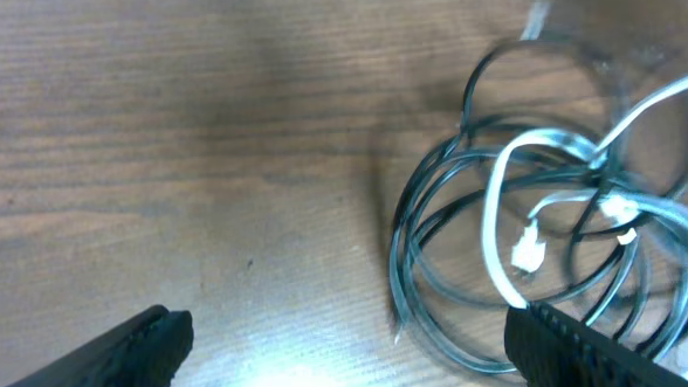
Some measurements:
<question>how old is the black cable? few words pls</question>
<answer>Can't tell from the photo.</answer>
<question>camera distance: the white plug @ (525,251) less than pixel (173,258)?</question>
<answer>no</answer>
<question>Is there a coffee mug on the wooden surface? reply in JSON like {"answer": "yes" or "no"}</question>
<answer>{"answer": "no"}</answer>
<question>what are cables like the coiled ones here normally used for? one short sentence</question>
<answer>They normally carry power or signals between devices.</answer>
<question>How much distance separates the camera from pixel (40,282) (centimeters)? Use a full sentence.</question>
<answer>Pixel (40,282) lies at roughly 22.1 centimeters from the camera.</answer>
